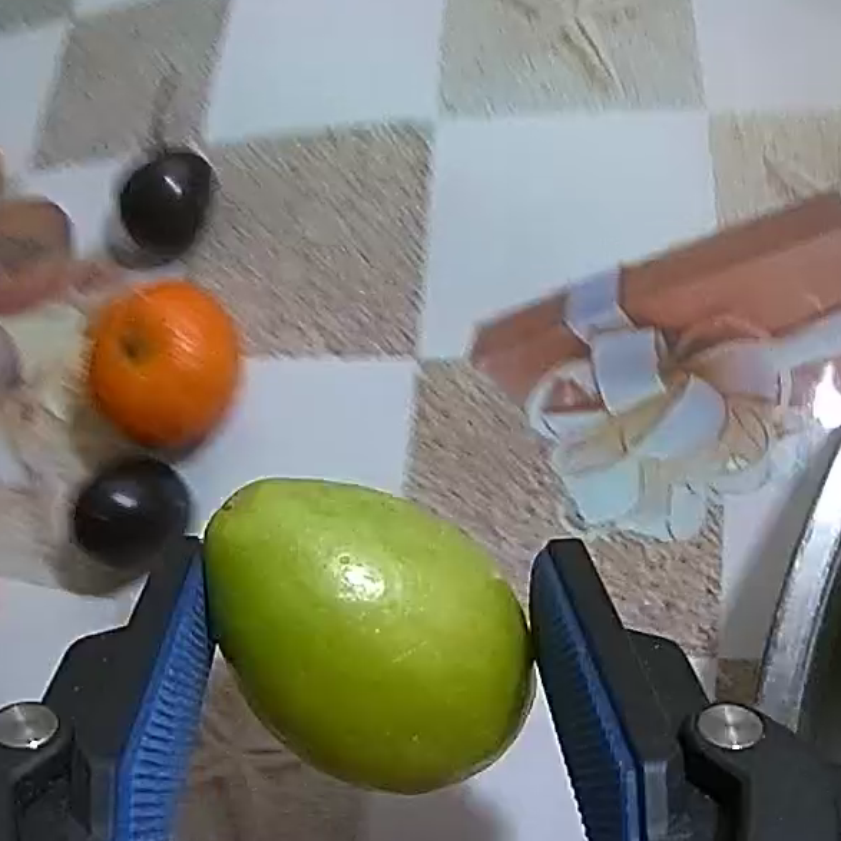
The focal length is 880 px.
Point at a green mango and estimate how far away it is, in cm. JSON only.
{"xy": [366, 621], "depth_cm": 10.1}
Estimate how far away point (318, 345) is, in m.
0.204
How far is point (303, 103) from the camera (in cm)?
23.1
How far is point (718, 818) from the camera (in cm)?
6.7
